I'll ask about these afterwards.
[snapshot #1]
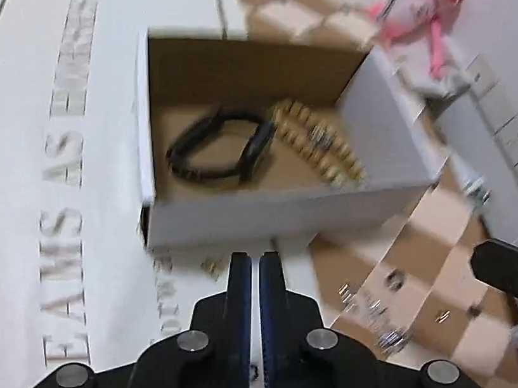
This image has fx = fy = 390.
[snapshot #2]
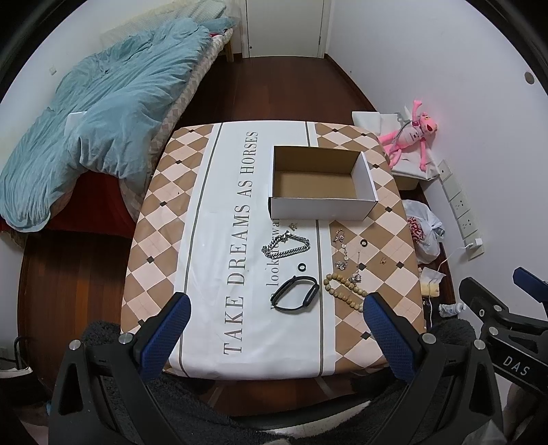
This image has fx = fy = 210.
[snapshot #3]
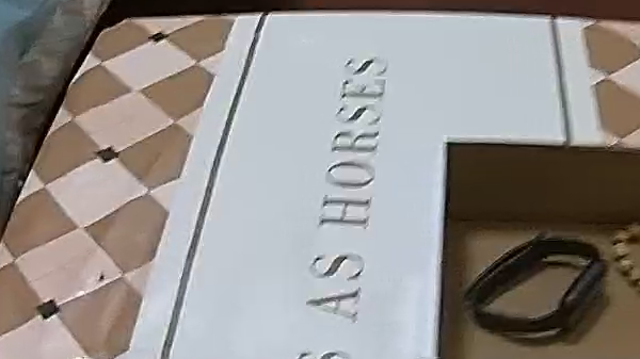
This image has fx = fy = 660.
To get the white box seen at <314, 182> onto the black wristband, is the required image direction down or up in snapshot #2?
Down.
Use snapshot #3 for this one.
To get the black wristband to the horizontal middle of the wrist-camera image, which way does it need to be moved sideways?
Left.
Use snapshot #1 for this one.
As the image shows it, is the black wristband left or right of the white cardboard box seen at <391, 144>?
Left.
